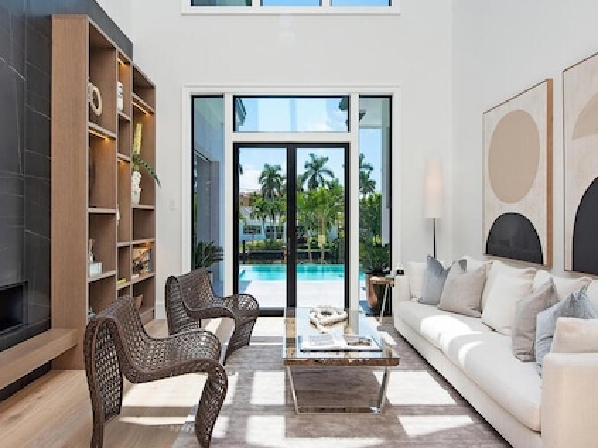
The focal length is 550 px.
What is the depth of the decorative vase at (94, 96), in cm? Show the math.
Edge pixels: (93, 83), (95, 116)
Real size ≈ 28.3 cm
Size in the image = √((95 - 93)² + (116 - 83)²) = 33 px
Depth = focal length · real size / size in the image = 550 · 28.3 / 33 = 471.7 cm
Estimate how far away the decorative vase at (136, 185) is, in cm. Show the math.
Edge pixels: (136, 170), (135, 205)
Real size ≈ 36.9 cm
Size in the image = √((136 - 135)² + (205 - 170)²) = 35 px
Depth = focal length · real size / size in the image = 550 · 36.9 / 35 = 579.9 cm
